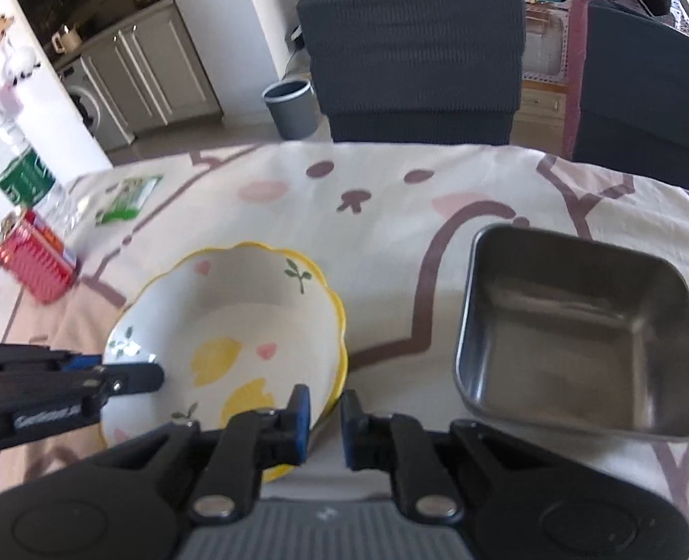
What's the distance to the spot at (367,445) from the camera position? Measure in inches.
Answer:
Approx. 3.6 inches.
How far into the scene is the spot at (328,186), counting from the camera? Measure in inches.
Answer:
Approx. 12.1 inches.
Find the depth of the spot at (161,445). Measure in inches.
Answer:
Approx. 2.8 inches.
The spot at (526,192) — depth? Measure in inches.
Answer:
Approx. 10.3 inches.
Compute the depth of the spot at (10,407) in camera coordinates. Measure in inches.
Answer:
Approx. 4.0 inches.
